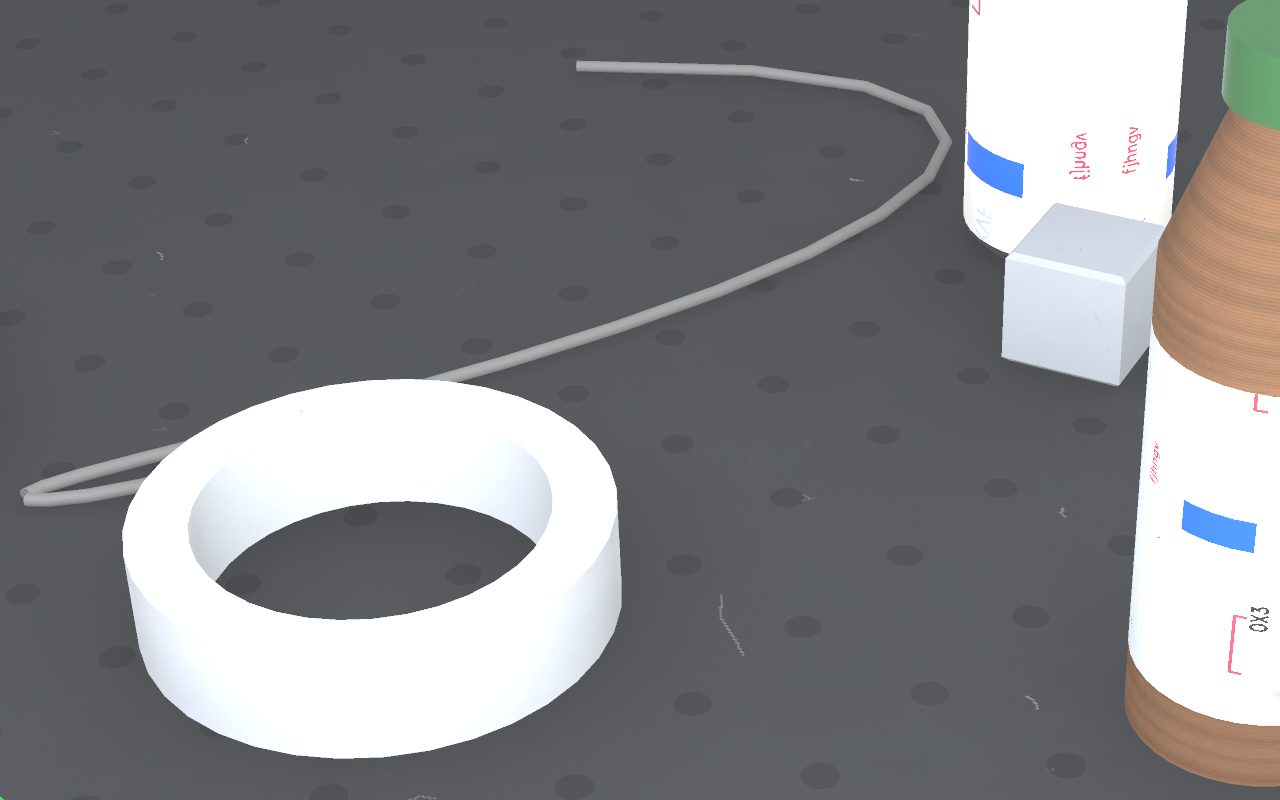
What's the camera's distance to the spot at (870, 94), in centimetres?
77.1 centimeters.
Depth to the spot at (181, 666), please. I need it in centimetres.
53.7 centimeters.
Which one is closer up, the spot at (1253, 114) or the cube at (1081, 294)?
The spot at (1253, 114).
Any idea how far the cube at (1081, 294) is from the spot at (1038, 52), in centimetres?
6.3 centimeters.
